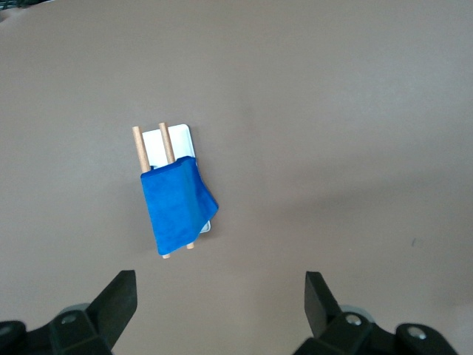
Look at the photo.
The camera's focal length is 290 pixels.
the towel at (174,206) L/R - left
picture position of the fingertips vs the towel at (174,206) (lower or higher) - lower
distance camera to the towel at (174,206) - 52.3 centimetres
